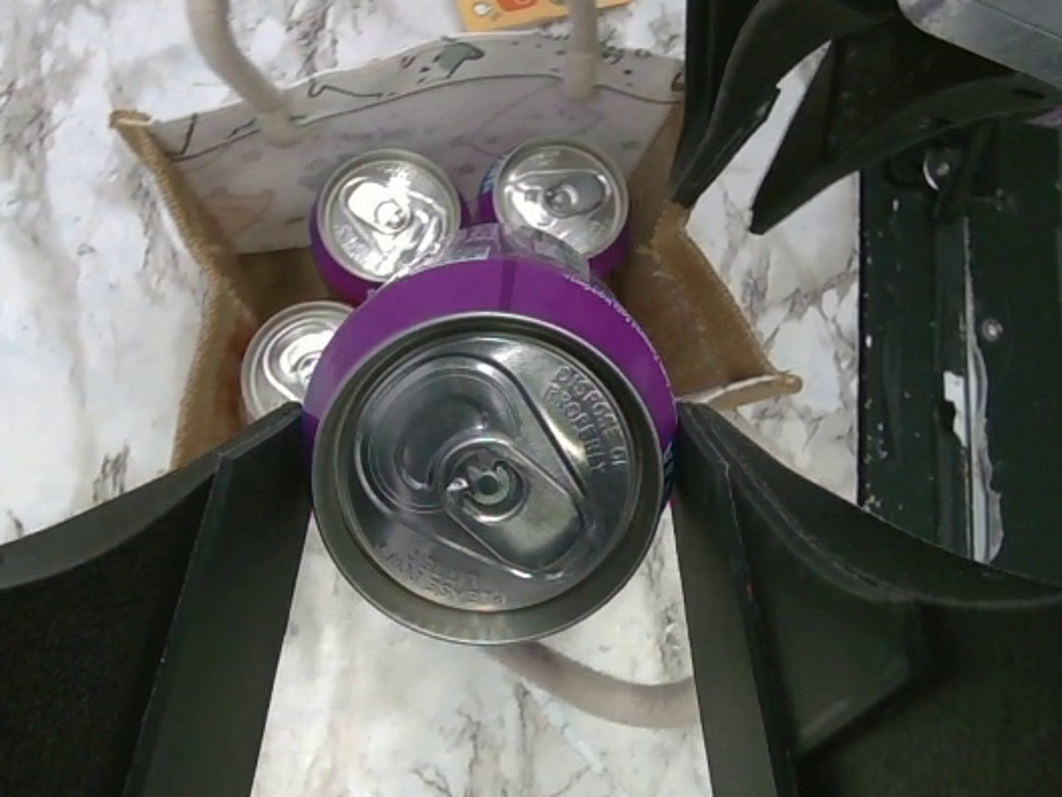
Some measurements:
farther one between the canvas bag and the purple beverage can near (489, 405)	The canvas bag.
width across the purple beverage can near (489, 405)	0.060 m.
